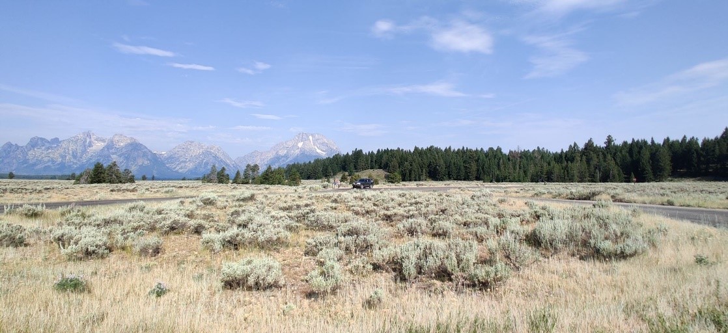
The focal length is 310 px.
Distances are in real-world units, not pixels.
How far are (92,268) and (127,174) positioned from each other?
91.3 metres

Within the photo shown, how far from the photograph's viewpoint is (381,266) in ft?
23.9

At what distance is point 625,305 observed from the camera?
14.7ft

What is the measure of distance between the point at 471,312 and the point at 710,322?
9.09 feet

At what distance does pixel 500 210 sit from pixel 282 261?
10379mm

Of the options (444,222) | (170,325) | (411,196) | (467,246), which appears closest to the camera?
(170,325)

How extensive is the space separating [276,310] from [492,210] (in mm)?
11924

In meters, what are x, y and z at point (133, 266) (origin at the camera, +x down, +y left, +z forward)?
(2.34, 5.38, 7.13)

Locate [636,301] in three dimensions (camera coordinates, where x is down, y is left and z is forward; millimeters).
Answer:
(2038, -4110, 4605)

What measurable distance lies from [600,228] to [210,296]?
1082cm

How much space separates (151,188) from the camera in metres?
39.2

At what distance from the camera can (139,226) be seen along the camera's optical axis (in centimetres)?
1071

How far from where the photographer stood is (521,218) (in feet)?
41.1

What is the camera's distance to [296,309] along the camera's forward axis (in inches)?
193

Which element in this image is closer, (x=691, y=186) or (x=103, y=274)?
(x=103, y=274)

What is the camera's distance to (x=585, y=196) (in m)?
27.0

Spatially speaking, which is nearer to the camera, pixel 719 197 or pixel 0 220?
pixel 0 220

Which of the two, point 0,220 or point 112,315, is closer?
point 112,315

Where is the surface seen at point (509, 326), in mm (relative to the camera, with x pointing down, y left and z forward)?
(2001, -1822, 3822)

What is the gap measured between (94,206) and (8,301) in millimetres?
16487

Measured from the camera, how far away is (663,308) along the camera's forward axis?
165 inches

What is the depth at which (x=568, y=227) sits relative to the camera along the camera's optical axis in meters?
9.45

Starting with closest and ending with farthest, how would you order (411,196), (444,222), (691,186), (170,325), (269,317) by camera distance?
(170,325), (269,317), (444,222), (411,196), (691,186)
